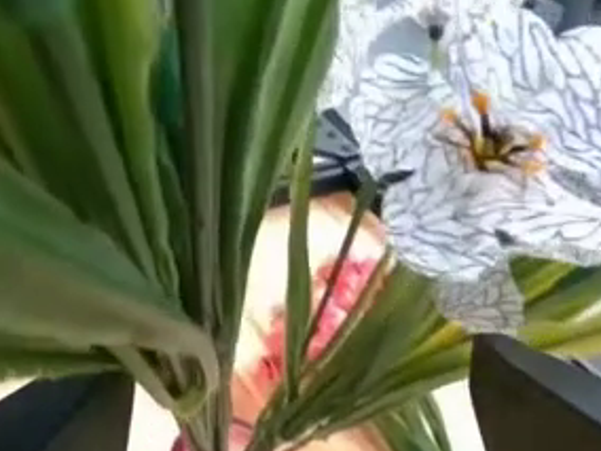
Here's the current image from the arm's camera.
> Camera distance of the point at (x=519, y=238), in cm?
11.1
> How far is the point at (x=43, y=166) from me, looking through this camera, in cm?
8.3
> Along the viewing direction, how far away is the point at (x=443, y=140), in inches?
4.3
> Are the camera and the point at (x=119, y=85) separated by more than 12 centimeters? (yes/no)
No
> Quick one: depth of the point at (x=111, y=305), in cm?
8.5
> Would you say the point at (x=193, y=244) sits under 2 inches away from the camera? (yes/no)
No
